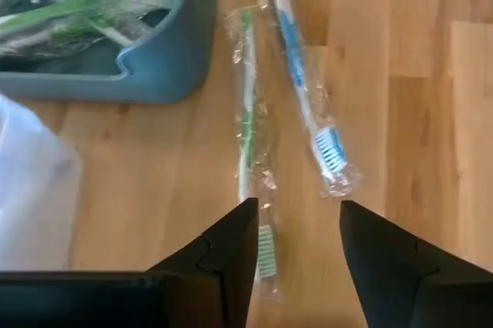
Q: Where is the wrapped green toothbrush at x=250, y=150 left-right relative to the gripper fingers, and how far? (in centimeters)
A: Left: 2.5 centimeters.
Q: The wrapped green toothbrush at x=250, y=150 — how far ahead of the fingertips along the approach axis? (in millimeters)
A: Approx. 88 millimeters.
